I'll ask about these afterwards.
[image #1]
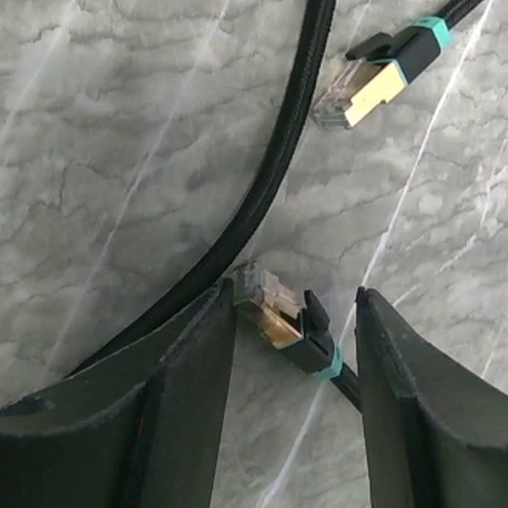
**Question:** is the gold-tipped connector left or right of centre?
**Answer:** right

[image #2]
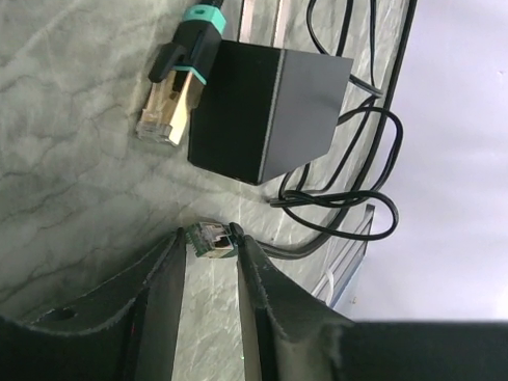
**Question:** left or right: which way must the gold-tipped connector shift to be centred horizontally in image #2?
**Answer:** right

